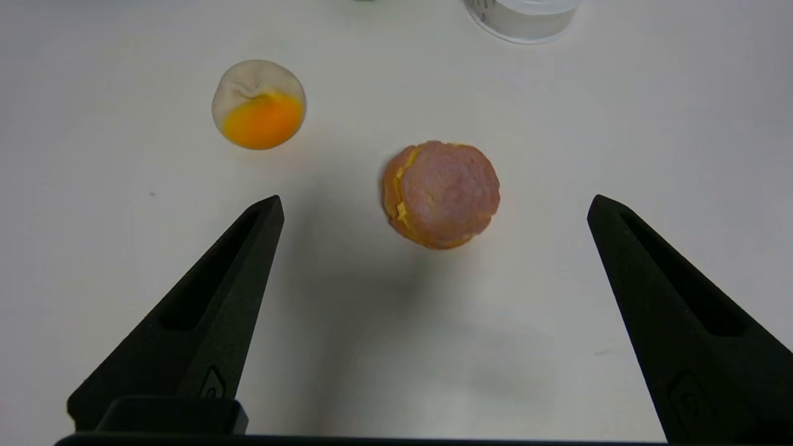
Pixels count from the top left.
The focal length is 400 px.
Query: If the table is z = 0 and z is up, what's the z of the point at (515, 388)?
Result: 0.0 cm.
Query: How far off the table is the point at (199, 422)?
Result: 21.6 cm.
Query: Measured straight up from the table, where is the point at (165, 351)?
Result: 20.5 cm.
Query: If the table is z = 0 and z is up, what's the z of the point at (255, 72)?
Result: 3.4 cm.
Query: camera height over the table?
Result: 27.7 cm.
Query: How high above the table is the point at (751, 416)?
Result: 21.0 cm.
